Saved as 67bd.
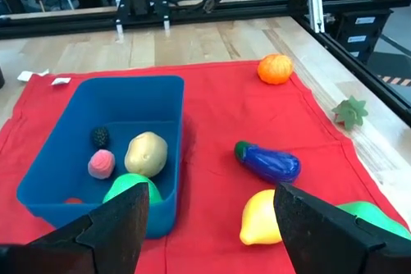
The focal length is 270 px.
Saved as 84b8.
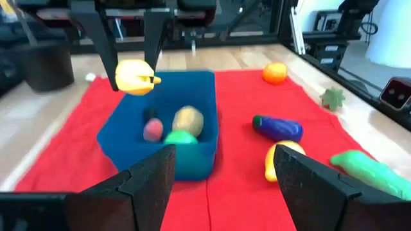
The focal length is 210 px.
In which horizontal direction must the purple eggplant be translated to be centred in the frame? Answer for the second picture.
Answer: left
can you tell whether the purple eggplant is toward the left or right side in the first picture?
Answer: right
